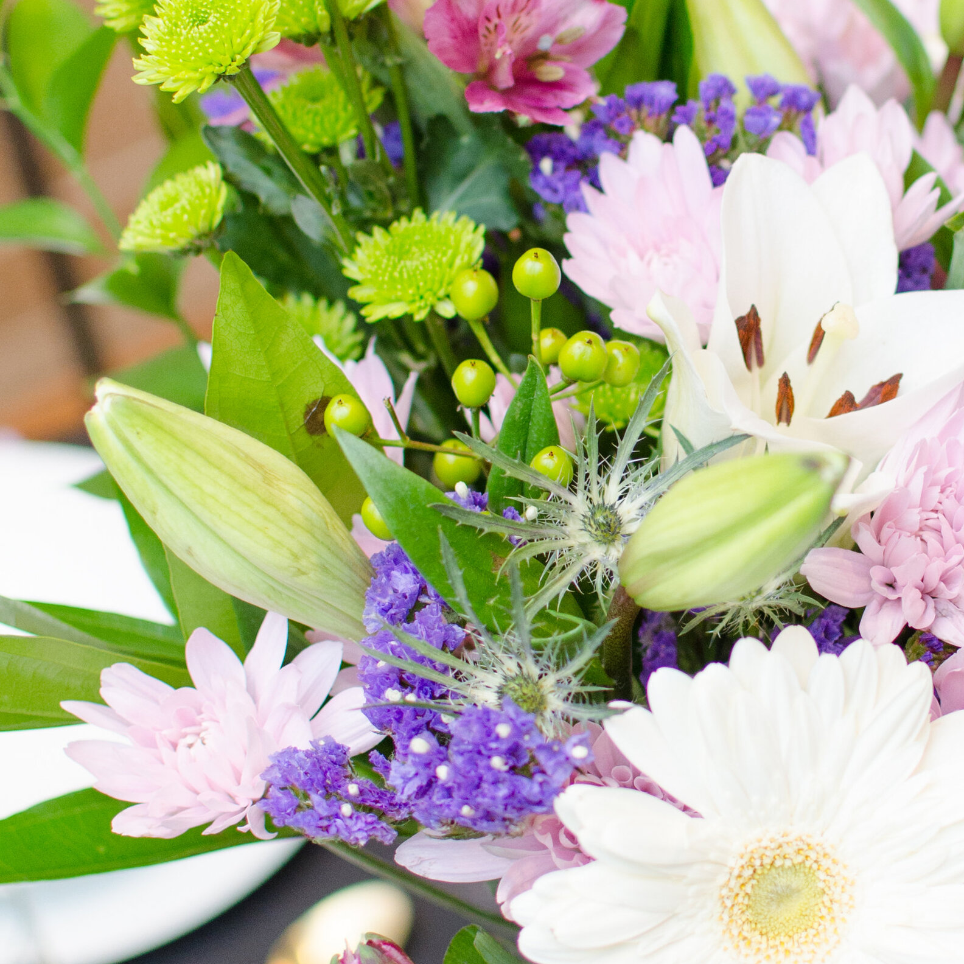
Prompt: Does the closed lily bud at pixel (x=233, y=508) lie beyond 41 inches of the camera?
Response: no

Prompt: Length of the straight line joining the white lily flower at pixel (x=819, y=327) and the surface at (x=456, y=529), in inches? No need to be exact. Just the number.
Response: 3

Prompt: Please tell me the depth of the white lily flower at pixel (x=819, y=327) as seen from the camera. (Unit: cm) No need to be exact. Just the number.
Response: 63

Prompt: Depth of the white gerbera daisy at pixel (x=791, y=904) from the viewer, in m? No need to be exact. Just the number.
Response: 0.60

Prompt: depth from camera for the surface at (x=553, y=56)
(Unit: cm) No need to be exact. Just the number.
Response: 67

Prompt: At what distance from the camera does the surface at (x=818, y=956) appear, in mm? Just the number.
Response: 600

